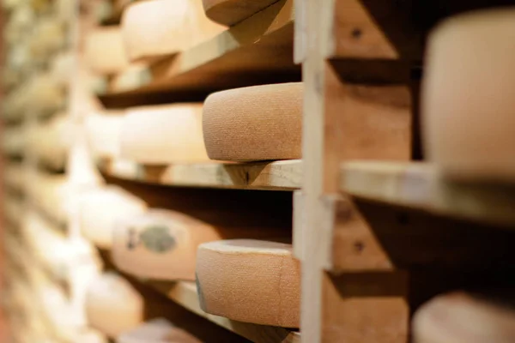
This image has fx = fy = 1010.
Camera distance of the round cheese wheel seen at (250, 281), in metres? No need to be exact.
I'd say 2.2 metres.
